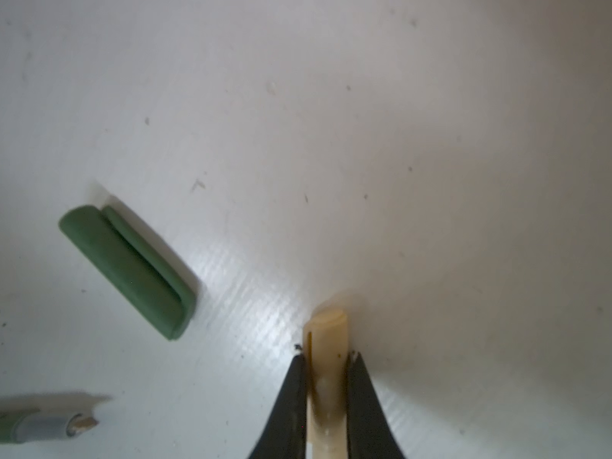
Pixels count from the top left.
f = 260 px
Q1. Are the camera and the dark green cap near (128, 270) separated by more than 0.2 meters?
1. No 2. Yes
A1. 1. No

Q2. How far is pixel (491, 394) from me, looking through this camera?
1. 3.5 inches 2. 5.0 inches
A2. 1. 3.5 inches

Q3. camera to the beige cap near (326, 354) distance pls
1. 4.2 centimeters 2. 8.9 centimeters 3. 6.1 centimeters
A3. 2. 8.9 centimeters

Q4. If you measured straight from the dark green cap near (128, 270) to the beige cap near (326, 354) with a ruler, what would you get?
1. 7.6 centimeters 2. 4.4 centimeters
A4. 1. 7.6 centimeters

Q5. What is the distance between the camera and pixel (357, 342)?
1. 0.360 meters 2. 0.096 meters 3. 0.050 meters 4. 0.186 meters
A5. 2. 0.096 meters

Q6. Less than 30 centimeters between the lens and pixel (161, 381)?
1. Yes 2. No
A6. 1. Yes

